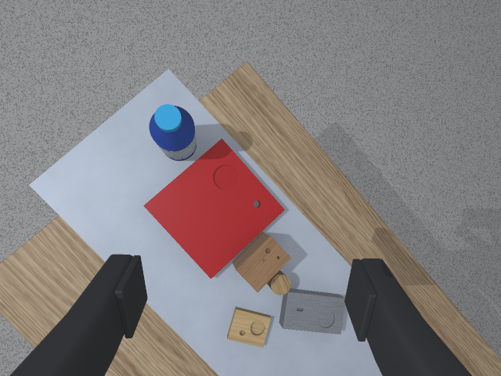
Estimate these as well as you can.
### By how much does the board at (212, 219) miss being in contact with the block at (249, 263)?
Approximately 0.4 centimetres

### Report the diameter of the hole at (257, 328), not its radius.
Approximately 2.5 centimetres

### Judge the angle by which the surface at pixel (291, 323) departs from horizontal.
Approximately 0°

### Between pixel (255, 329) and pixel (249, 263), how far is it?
Approximately 13.8 centimetres

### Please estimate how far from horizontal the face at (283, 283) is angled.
Approximately 0°

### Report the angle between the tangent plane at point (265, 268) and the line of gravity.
Approximately 90°

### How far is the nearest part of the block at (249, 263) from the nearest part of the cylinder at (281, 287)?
Approximately 1.2 centimetres

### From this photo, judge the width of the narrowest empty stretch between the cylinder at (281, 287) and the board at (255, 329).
Approximately 4.4 centimetres

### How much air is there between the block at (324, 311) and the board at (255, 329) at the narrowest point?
Approximately 1.8 centimetres

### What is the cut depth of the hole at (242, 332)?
Approximately 0.7 centimetres

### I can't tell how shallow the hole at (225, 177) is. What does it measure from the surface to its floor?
Approximately 0.5 centimetres

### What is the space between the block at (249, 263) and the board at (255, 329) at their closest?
Approximately 4.7 centimetres

